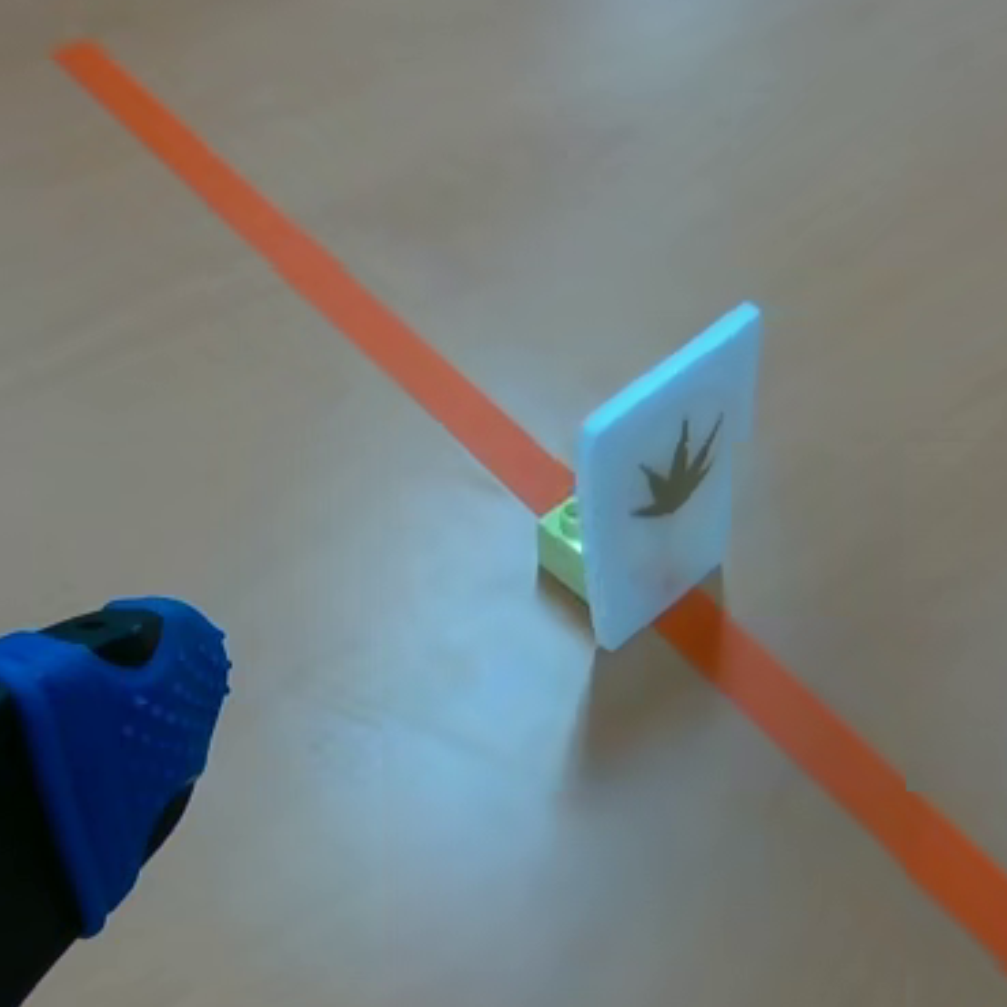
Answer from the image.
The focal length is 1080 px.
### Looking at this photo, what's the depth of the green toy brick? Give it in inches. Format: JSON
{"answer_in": 11.7}

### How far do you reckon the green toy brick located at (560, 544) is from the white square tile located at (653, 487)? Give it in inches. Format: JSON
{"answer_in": 1.8}

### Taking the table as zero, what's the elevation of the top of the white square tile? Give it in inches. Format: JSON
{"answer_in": 3.3}

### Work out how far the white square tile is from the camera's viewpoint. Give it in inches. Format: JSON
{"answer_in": 10.2}

